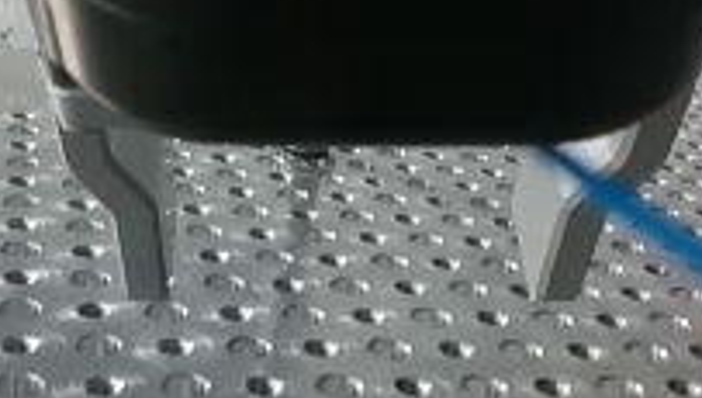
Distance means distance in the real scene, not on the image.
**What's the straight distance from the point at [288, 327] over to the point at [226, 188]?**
78 mm.

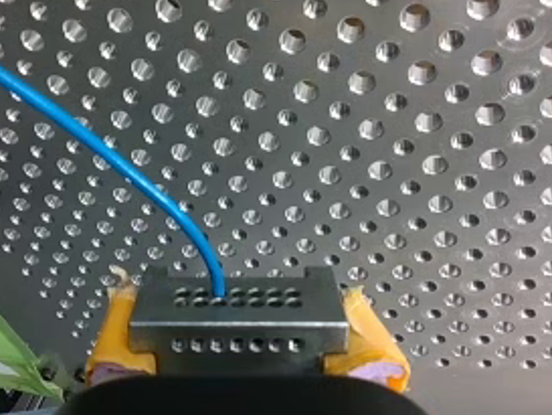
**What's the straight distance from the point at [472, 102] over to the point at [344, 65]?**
45 mm.

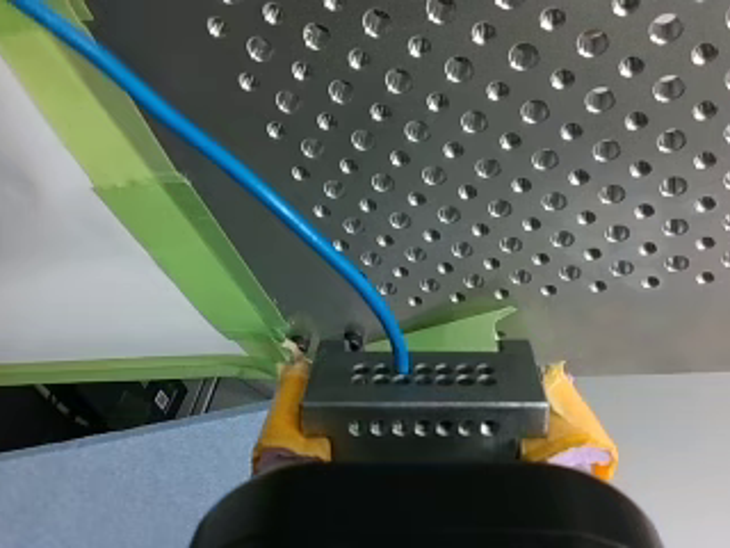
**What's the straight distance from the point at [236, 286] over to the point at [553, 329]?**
149 mm.

